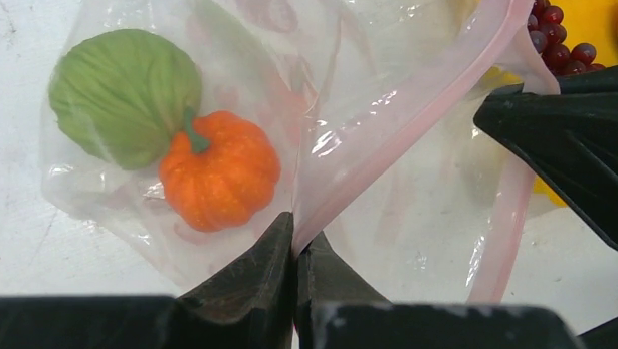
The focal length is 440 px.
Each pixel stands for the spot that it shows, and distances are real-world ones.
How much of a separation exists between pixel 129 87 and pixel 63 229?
14.1 cm

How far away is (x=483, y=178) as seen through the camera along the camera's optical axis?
410 millimetres

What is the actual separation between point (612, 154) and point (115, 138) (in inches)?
10.86

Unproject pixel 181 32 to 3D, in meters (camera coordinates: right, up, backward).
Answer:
(-0.108, 0.121, -0.369)

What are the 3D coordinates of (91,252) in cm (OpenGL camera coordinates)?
(-17.3, -6.2, -34.6)

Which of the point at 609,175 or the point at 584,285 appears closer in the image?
the point at 609,175

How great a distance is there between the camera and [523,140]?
176 mm

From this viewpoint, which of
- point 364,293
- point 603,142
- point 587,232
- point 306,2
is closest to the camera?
point 364,293

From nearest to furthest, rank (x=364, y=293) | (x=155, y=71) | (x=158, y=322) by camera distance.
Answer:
(x=158, y=322), (x=364, y=293), (x=155, y=71)

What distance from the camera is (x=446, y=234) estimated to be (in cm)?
39.8

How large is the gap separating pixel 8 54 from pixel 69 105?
123 mm

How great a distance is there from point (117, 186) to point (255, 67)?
5.95 inches

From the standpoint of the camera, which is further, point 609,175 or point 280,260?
point 609,175

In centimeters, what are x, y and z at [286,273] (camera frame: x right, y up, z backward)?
(-0.5, -2.1, -9.2)

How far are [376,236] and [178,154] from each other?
187mm

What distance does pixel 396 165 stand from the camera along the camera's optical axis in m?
0.40

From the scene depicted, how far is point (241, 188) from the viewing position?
289 mm

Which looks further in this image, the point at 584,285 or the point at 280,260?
the point at 584,285

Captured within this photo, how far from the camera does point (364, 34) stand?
40.1 cm

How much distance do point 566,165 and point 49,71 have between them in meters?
0.37

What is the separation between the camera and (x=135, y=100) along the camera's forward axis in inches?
11.16

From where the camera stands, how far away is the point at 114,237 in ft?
1.15

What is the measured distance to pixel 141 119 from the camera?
11.32 inches
